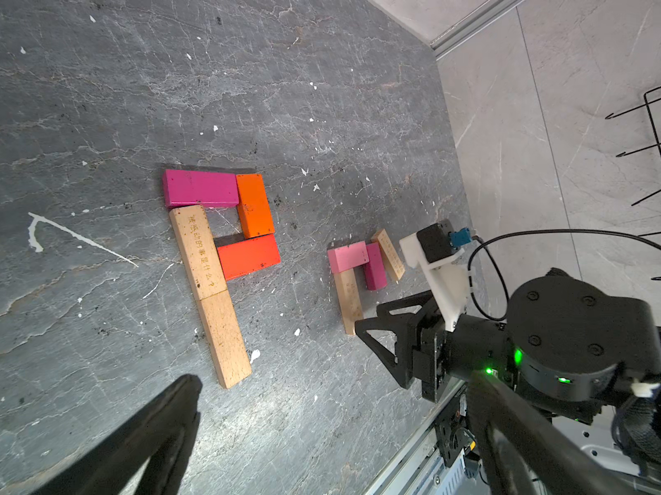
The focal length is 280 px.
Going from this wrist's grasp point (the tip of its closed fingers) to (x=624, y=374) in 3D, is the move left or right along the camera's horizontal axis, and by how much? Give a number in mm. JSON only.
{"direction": "right", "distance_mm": 165}

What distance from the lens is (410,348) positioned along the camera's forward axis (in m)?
0.266

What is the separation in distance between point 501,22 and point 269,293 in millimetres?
805

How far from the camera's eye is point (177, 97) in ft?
0.844

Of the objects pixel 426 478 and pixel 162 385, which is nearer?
pixel 162 385

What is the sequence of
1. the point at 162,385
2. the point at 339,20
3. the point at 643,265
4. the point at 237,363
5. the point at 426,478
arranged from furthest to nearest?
the point at 643,265
the point at 339,20
the point at 426,478
the point at 237,363
the point at 162,385

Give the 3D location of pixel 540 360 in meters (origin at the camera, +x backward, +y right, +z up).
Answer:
(-0.163, 0.123, -0.062)

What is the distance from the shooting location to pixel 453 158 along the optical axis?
678mm

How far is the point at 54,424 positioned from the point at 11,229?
4.70 inches

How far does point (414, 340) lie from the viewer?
0.263 m

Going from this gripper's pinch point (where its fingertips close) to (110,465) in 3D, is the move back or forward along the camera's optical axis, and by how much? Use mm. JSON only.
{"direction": "back", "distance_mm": 35}

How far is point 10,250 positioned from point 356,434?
1.165ft

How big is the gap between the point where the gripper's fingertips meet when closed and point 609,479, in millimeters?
68

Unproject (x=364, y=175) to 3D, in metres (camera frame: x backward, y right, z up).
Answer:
(-0.431, 0.054, 0.106)

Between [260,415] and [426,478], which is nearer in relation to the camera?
[260,415]

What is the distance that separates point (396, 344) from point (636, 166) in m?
0.632

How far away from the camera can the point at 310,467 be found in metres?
0.297

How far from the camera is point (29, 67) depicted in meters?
0.194

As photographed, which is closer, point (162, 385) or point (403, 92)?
point (162, 385)

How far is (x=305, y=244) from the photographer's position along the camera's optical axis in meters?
0.333

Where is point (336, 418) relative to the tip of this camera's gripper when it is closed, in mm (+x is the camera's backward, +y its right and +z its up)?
(-230, 5, -138)

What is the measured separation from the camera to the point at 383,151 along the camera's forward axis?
0.476m

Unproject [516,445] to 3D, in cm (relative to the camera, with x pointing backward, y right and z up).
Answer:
(-7.4, 4.9, -4.9)

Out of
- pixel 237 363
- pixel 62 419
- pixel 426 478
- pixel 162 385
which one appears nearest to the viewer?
pixel 62 419

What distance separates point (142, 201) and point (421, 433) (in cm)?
46.3

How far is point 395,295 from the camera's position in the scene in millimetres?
438

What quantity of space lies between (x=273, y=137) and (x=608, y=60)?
0.691 m
